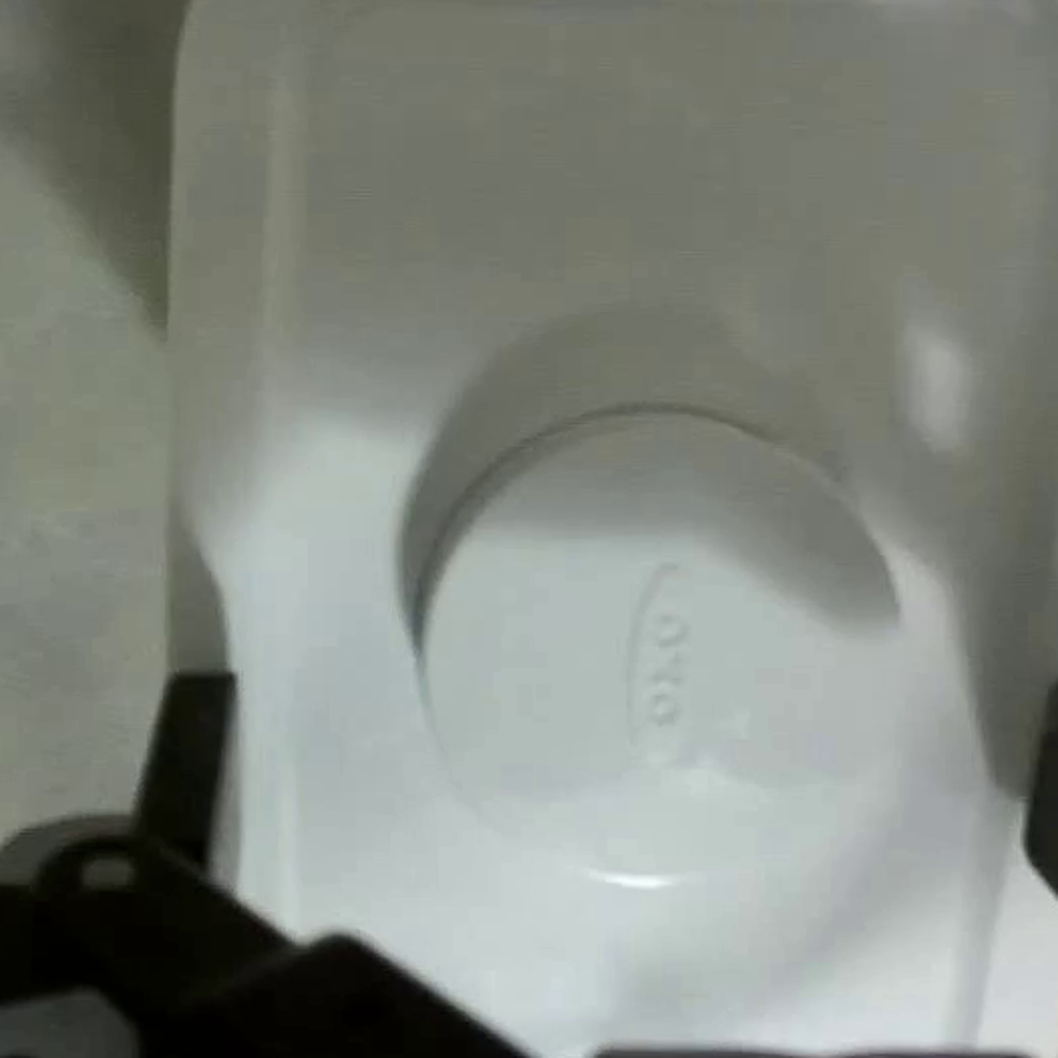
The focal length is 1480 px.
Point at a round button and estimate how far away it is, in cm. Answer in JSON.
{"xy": [662, 602], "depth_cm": 16.0}
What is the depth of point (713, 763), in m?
0.164
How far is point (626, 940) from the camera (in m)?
0.182
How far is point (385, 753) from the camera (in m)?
0.175
